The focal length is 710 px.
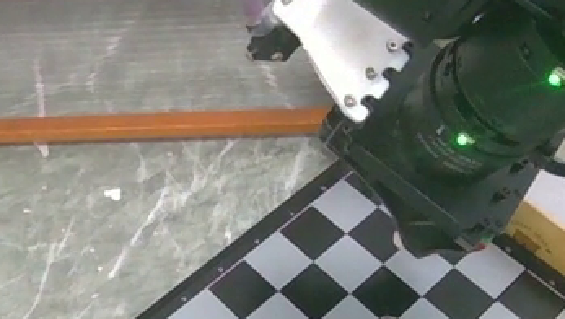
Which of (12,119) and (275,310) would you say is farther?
(12,119)

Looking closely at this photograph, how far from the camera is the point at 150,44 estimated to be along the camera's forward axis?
594 millimetres

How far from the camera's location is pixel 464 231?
1.132 ft

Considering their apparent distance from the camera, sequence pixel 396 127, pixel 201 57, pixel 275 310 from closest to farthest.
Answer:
pixel 396 127, pixel 275 310, pixel 201 57

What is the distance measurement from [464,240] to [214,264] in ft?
0.554

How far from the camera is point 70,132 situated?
50.9cm

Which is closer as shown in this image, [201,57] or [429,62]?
[429,62]

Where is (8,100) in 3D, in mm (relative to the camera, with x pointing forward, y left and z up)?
(547, 219, 48)

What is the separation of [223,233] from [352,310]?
10.5 cm

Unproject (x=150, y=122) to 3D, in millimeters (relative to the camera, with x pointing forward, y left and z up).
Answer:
(513, 97, 27)

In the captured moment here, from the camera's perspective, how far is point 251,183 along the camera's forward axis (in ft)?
1.682

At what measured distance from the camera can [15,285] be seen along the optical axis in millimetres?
447

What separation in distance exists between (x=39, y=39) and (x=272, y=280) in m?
0.306

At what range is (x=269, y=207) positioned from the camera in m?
0.500

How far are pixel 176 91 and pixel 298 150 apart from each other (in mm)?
110

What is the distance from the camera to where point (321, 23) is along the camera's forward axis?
346 millimetres

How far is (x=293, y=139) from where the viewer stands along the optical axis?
0.540 meters

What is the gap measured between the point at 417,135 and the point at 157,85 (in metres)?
0.292

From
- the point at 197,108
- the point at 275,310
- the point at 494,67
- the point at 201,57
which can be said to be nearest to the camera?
the point at 494,67

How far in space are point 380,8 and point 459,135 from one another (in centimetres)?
6.7

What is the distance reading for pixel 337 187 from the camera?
0.494 m

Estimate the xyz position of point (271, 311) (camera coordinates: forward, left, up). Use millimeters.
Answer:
(430, 8, -94)

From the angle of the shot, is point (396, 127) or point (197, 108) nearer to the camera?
point (396, 127)
